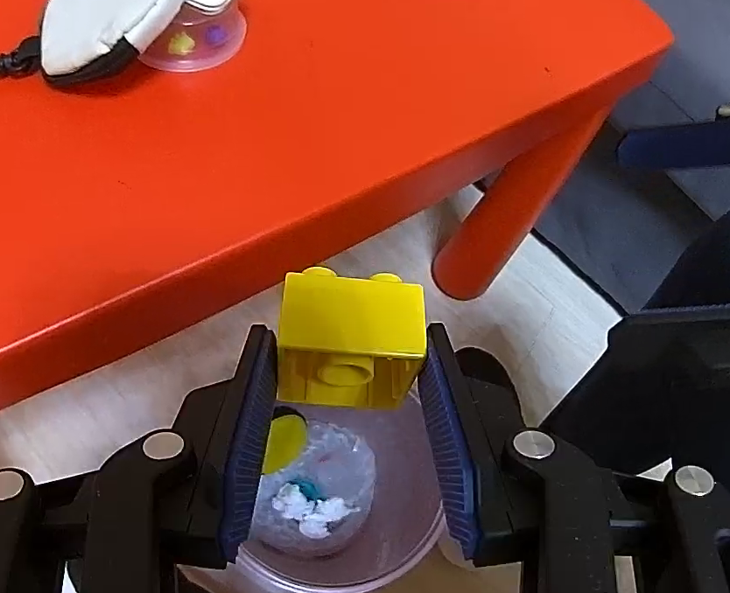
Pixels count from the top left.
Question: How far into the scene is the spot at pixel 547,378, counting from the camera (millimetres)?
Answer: I'd estimate 739 mm.

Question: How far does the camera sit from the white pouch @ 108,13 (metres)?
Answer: The depth is 0.181 m.

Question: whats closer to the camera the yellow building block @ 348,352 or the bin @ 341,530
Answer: Looks like the yellow building block.

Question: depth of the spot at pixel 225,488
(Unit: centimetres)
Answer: The spot at pixel 225,488 sits about 7.8 cm away.

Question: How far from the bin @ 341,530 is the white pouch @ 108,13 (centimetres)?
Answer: Close to 53.8 cm.

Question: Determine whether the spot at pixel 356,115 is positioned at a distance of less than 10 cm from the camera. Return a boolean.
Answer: false

